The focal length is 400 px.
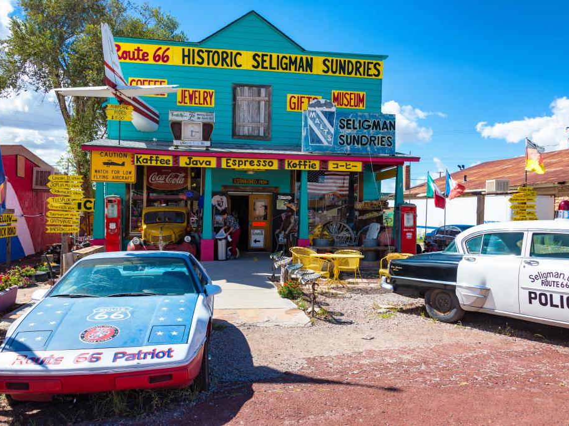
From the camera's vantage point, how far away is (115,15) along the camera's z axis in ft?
70.3

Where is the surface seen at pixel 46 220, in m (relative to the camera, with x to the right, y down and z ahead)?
(-9.72, 0.31, 15.99)

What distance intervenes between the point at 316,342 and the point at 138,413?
2780 millimetres

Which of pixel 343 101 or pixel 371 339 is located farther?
pixel 343 101

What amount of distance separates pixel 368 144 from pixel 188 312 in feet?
32.9

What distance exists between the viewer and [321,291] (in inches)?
350

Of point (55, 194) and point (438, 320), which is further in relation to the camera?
point (55, 194)

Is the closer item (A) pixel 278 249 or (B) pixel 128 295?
(B) pixel 128 295

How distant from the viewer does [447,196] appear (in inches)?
521

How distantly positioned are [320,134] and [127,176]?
19.6ft

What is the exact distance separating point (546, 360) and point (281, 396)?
3.53m

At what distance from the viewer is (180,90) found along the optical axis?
14.2 m

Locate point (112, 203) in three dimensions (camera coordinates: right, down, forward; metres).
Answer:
(-5.02, -0.27, 11.48)

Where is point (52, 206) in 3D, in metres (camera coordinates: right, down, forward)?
(-5.83, -0.17, 9.84)

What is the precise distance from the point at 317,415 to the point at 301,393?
47 centimetres

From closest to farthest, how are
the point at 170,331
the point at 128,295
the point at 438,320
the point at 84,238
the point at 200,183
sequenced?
the point at 170,331, the point at 128,295, the point at 438,320, the point at 84,238, the point at 200,183

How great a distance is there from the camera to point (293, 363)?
15.8ft

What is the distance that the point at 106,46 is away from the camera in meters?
11.3

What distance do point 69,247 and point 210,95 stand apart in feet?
23.0

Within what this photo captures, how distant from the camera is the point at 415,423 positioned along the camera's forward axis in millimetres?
3435

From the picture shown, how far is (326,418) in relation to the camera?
349 centimetres

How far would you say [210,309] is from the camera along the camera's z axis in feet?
16.0

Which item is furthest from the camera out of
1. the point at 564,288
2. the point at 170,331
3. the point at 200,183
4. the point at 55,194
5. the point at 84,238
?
the point at 55,194
